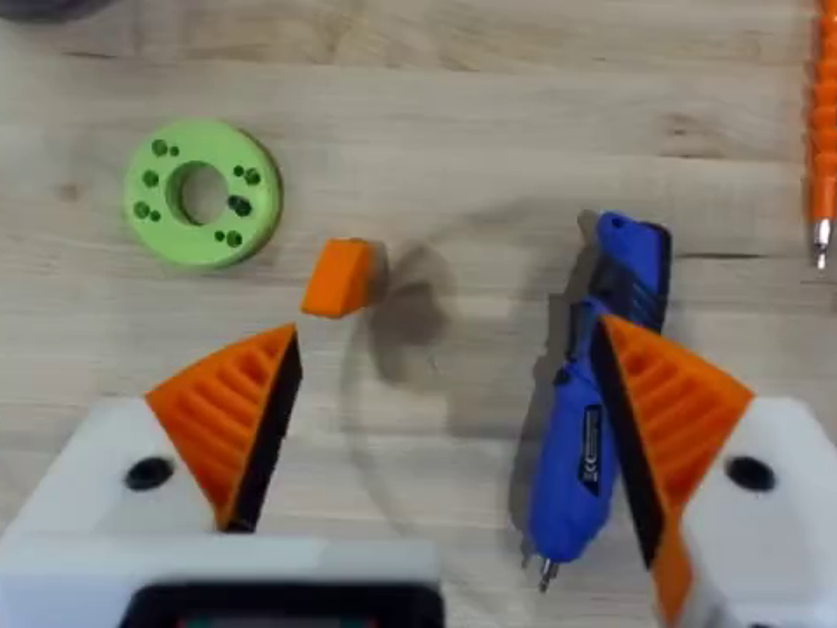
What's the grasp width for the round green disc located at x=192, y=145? around 0.090 m
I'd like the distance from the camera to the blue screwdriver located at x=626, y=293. around 0.357 m
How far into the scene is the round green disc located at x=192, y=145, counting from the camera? around 0.375 m
